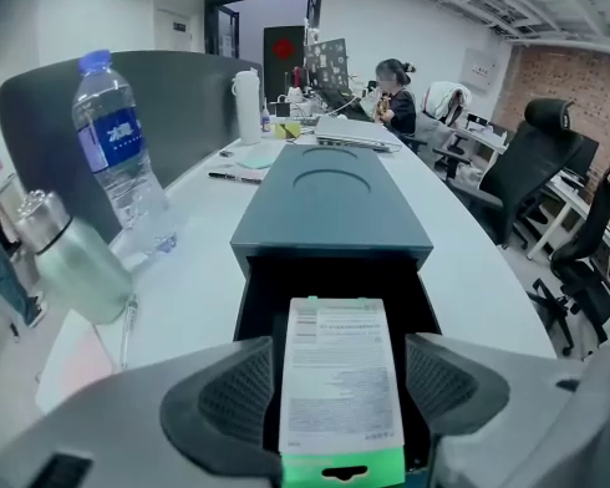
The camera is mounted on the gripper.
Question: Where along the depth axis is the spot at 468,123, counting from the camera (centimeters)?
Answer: approx. 195.6 cm

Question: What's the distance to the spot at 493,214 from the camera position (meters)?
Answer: approx. 0.603 m

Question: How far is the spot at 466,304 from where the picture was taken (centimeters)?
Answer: approx. 14.8 cm

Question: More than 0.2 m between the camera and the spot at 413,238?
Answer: no

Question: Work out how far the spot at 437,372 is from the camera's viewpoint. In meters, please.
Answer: approx. 0.051 m

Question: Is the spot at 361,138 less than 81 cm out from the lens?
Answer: yes

